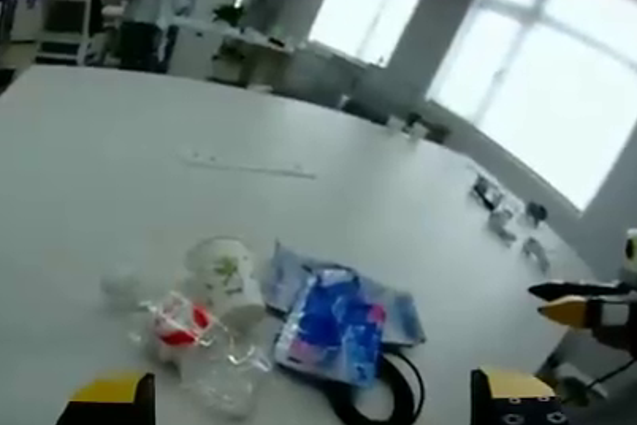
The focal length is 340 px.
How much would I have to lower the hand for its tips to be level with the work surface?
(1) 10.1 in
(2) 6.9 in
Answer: 2
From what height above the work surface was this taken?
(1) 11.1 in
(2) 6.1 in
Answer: 1
